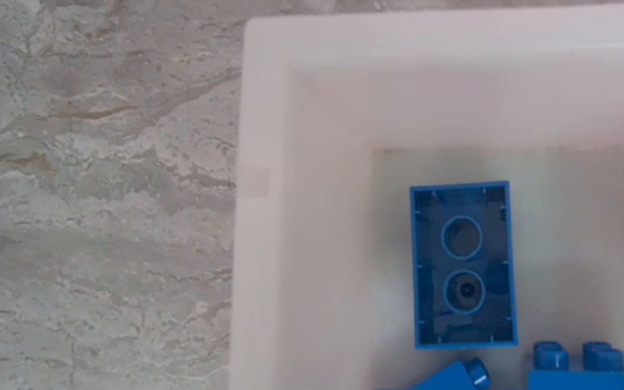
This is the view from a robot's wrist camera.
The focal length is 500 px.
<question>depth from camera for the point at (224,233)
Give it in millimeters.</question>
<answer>207 mm</answer>
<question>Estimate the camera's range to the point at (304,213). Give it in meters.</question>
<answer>0.125 m</answer>
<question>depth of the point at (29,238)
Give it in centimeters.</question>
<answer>23.6 cm</answer>
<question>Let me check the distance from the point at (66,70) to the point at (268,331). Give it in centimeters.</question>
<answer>17.3 cm</answer>
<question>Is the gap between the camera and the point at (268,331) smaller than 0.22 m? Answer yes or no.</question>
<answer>yes</answer>
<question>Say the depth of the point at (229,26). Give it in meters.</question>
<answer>0.219 m</answer>
